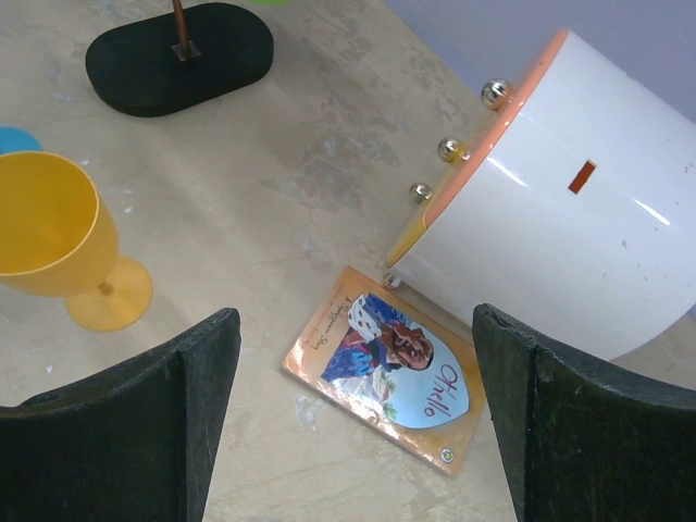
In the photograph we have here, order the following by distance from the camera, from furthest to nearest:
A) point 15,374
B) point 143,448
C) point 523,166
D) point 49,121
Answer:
1. point 49,121
2. point 15,374
3. point 523,166
4. point 143,448

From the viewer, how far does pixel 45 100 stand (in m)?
0.457

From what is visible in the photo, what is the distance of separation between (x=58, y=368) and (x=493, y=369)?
39.4 centimetres

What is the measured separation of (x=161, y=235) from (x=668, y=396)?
0.447 m

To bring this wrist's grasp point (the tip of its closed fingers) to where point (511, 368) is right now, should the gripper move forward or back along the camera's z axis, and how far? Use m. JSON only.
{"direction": "back", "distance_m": 0.039}

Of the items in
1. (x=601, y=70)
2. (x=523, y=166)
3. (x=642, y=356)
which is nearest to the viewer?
(x=523, y=166)

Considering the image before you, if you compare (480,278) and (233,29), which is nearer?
(480,278)

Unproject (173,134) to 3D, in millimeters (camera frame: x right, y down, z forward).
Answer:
(-205, -149, 478)

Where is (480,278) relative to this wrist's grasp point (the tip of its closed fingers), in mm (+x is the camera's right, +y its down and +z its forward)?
(92, -7, 163)

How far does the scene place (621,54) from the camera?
0.469 m

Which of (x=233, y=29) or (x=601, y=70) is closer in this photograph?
(x=601, y=70)

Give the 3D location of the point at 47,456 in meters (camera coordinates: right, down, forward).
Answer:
(-0.042, 0.026, 0.058)

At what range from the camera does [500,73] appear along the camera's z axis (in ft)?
1.902

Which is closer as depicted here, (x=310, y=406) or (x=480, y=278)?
(x=480, y=278)

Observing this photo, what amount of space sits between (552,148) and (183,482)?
26.2cm

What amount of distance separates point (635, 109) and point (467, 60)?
1.225 feet

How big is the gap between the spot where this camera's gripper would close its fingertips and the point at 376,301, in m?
0.308

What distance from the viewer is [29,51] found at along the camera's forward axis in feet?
1.554

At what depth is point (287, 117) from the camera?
0.522m

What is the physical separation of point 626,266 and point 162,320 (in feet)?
1.265

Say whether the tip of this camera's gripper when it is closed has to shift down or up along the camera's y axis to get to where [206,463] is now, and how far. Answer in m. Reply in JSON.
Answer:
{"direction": "down", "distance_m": 0.038}

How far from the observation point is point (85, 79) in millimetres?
477

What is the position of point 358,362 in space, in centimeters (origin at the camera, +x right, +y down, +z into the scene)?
(0.3, 9.5, 42.6)

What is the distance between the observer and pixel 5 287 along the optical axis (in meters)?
0.385

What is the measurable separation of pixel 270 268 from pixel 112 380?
1.201 feet

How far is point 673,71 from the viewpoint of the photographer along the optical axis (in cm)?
44.5

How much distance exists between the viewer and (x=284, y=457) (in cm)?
38.7
